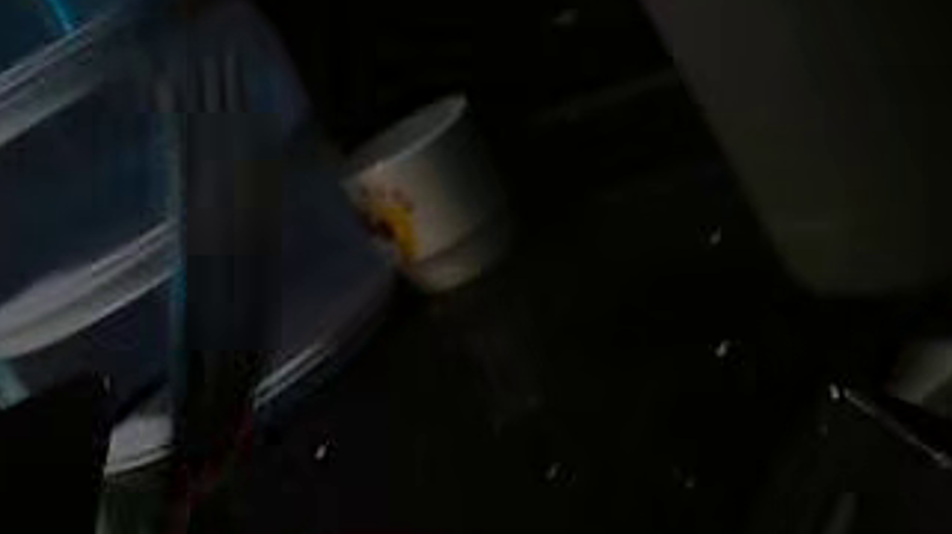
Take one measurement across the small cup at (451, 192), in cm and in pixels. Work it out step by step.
Physical size ≈ 7.0 cm
Endpoints: (374, 230), (494, 171)
Size in the image = √((494 − 374)² + (230 − 171)²) = 134 px
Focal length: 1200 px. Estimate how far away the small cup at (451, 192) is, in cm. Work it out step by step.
Distance from the camera = focal length × physical size ÷ size in the image = 1200 × 7.0 ÷ 134 = 62.7 cm
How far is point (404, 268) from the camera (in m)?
0.646
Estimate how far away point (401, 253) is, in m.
0.638
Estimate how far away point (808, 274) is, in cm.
43.1
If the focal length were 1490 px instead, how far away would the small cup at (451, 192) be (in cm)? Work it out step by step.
Distance from the camera = focal length × physical size ÷ size in the image = 1490 × 7.0 ÷ 134 = 77.8 cm
